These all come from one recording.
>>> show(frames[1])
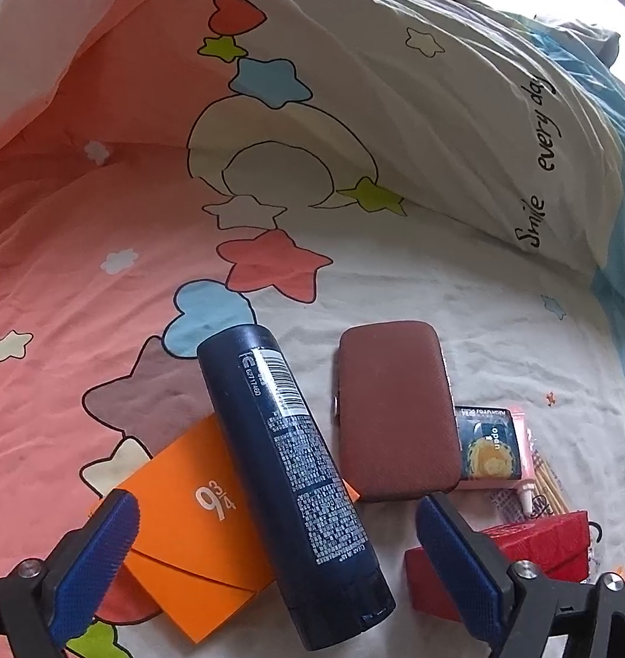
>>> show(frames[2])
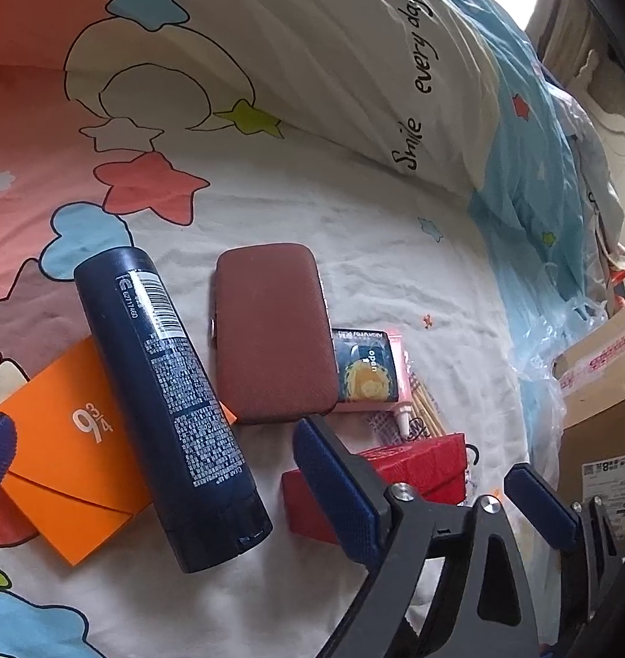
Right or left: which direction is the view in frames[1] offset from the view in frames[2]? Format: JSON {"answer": "left"}
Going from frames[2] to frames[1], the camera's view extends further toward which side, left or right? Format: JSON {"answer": "left"}
